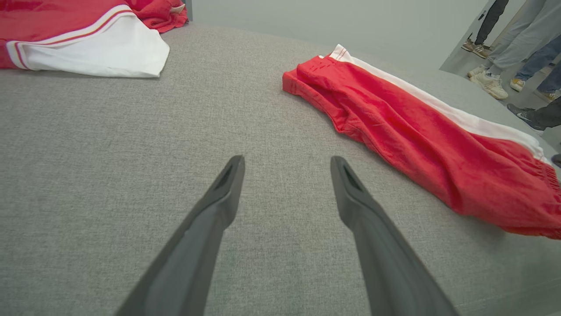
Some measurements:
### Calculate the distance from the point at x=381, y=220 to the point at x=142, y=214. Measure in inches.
The distance is about 6.1 inches.

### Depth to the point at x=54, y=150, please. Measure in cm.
Close to 15.8 centimetres.

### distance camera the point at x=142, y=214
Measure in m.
I'd estimate 0.150 metres.

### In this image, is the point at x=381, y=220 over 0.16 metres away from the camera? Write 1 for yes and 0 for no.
0

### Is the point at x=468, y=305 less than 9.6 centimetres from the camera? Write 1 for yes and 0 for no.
0

